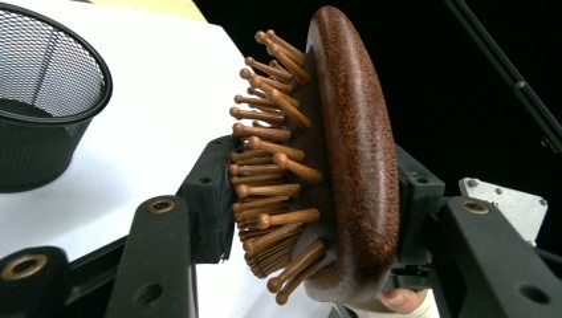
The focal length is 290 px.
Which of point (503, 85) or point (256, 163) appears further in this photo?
point (503, 85)

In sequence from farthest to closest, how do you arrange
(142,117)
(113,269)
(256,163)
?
1. (142,117)
2. (256,163)
3. (113,269)

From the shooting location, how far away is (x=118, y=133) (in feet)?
0.98

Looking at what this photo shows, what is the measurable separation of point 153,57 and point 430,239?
0.41m

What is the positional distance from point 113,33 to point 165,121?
0.435 feet

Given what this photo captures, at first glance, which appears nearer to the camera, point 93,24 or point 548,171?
point 93,24

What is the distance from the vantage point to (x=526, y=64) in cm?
84.5

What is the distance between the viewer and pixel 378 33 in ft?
3.45

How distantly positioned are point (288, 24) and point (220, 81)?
0.83 meters

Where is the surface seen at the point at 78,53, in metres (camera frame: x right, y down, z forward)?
(-0.146, -0.076, 0.207)

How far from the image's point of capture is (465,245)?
63mm

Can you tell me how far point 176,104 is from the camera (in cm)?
37.8

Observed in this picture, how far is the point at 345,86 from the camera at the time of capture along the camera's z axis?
7.3 cm

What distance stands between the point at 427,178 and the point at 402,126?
1102mm

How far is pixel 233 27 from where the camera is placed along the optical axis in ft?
4.34

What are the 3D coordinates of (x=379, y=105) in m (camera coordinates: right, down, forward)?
(0.025, -0.013, 0.071)

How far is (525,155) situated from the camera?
0.90 meters
